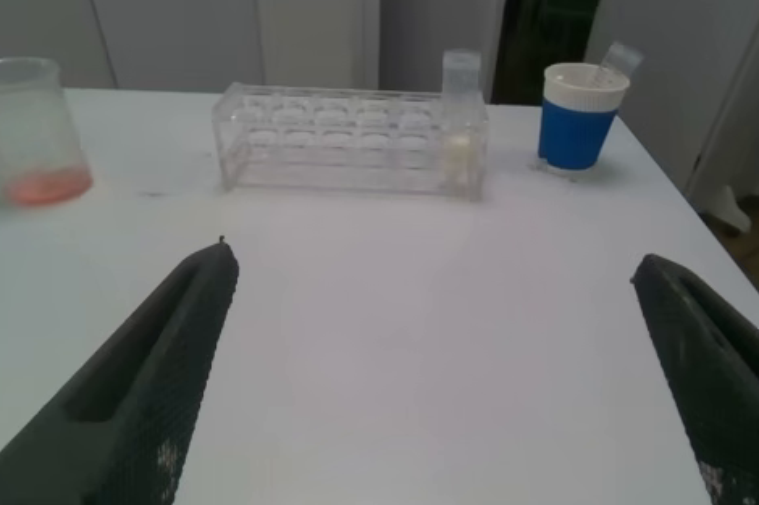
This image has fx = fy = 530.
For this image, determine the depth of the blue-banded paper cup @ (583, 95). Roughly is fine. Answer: Approximately 47 centimetres
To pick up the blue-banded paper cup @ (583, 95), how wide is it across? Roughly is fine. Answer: Approximately 6 centimetres
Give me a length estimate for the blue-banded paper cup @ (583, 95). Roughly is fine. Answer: Approximately 10 centimetres
